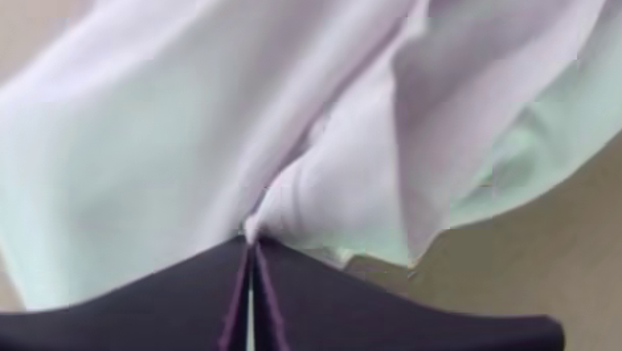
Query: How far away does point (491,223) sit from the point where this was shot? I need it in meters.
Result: 0.179 meters.
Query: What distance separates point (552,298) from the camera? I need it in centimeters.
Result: 17.3 centimeters.
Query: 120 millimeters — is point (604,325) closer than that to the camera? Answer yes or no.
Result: No.
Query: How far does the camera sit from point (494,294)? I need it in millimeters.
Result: 177 millimeters.
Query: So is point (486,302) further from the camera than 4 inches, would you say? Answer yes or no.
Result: Yes.
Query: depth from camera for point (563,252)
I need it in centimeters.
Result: 17.4 centimeters.
